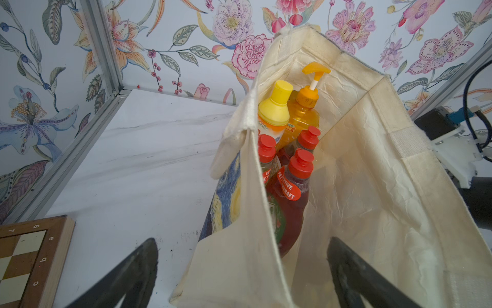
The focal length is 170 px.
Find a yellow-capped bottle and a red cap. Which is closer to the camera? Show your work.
Yellow-capped bottle: at (305, 117), depth ≈ 30.7 cm
Red cap: at (301, 167), depth ≈ 20.9 cm
Depths: 20.9 < 30.7
Closer to the camera: red cap
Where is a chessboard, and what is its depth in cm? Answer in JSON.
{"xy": [43, 246], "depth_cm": 23.5}
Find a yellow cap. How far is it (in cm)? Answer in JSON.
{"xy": [282, 90], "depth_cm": 24.8}
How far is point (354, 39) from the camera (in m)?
0.55
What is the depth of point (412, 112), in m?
0.76
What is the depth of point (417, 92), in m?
0.69
